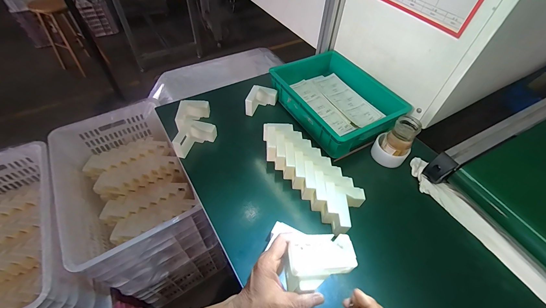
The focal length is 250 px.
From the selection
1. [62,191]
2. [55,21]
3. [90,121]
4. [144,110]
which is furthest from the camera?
[55,21]

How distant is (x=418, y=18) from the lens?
577 mm

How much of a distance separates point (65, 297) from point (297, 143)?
658 mm

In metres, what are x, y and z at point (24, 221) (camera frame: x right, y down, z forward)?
(-0.769, 0.209, 0.763)

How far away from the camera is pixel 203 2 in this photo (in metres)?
2.30

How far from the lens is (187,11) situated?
6.491 feet

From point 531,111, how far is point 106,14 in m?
2.83

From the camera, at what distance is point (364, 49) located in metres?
0.73

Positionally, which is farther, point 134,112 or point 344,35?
point 134,112

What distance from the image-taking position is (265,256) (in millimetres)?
316

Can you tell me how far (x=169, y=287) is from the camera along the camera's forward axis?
956mm

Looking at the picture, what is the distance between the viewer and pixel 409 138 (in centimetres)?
57.4

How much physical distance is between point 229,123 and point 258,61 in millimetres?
592

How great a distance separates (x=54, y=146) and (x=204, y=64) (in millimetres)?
639

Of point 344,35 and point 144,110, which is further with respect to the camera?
point 144,110

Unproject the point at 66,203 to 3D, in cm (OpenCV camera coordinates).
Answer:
(-58.4, 14.1, 69.8)

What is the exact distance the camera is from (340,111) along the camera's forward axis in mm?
739

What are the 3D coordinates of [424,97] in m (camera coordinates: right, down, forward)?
(0.391, -0.146, 0.638)

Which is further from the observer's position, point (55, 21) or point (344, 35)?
point (55, 21)

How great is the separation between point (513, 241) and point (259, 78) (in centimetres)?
76.3

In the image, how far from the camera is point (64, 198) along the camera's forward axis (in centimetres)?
69.9

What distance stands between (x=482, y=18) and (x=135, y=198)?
1.11 meters

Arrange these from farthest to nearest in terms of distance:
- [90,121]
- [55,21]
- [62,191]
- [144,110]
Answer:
[55,21] → [144,110] → [90,121] → [62,191]
